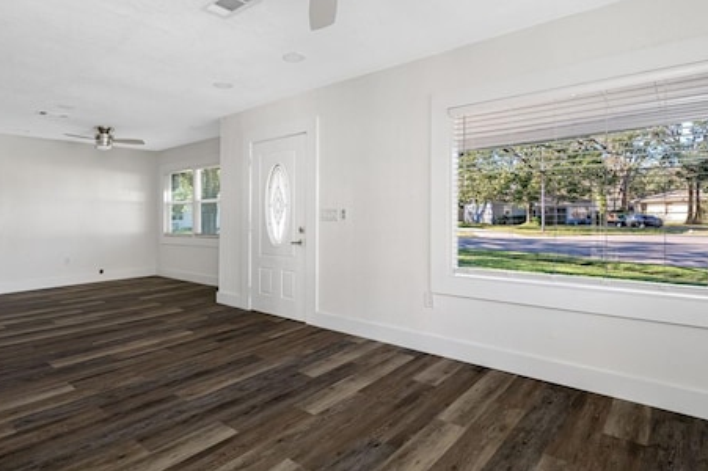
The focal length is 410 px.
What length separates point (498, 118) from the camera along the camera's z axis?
3.60 meters

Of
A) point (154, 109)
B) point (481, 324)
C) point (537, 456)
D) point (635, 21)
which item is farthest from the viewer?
point (154, 109)

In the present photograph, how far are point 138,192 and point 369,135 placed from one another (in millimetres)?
6090

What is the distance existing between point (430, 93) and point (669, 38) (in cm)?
162

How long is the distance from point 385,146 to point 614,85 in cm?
182

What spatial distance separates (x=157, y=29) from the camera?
2896 millimetres

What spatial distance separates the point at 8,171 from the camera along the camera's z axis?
20.6ft

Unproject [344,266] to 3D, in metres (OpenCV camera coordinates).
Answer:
(-0.13, 0.32, 4.45)

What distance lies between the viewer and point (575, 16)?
315 cm

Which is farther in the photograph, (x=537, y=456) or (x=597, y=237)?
(x=597, y=237)

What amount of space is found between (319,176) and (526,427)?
3058 millimetres

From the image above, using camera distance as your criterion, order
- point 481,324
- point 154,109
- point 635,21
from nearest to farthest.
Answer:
point 635,21 → point 481,324 → point 154,109

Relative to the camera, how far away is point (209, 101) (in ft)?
15.9

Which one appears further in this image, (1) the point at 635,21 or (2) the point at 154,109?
(2) the point at 154,109

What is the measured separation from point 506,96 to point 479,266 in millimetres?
1439

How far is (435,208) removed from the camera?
3.77 metres

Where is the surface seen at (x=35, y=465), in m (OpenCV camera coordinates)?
(-1.63, 1.18, 1.96)

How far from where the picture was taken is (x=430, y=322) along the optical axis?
3871 mm

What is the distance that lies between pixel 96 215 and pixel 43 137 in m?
1.68

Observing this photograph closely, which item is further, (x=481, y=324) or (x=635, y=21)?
(x=481, y=324)

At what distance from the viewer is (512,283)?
11.4 ft

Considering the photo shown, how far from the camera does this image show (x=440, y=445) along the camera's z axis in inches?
94.5

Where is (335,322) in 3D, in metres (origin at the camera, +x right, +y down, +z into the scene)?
(-0.23, 0.94, 4.52)
